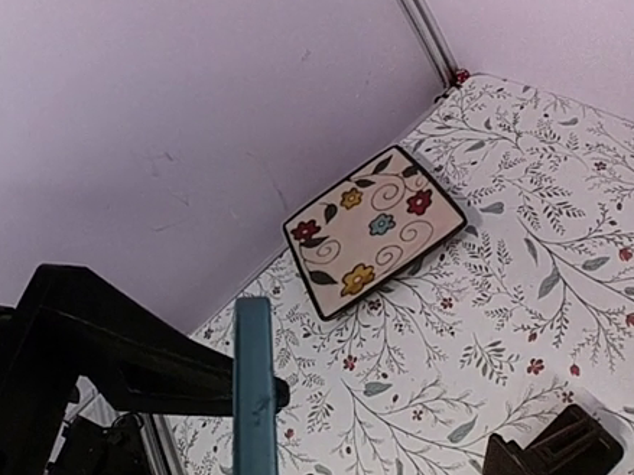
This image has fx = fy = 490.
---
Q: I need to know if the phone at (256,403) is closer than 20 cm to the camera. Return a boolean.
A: true
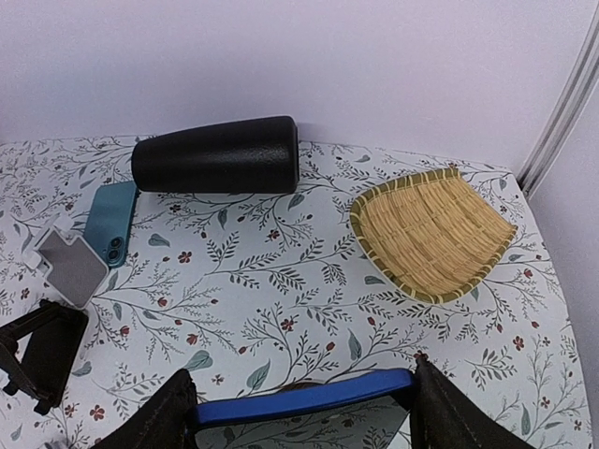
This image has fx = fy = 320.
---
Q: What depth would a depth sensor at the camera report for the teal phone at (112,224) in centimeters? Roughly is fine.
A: 37 cm
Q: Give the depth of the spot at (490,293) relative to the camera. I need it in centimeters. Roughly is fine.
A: 33 cm
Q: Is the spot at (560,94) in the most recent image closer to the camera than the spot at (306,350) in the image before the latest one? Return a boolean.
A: true
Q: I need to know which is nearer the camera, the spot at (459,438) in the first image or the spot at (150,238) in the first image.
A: the spot at (459,438) in the first image
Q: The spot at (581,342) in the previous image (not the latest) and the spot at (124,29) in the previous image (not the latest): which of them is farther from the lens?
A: the spot at (124,29) in the previous image (not the latest)
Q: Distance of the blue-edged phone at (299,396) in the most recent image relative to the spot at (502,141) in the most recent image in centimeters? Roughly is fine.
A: 53 cm
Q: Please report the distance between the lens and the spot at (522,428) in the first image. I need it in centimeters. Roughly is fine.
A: 40 cm
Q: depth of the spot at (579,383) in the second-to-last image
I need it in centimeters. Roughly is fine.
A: 39 cm
